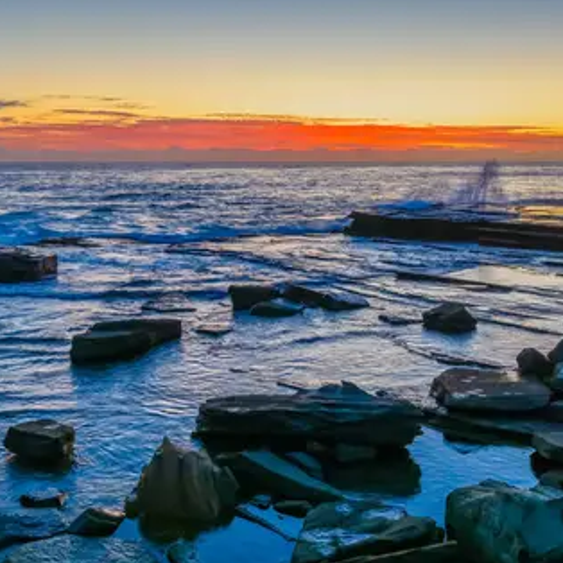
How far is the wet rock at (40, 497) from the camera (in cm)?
545.3
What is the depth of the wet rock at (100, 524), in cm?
498.4
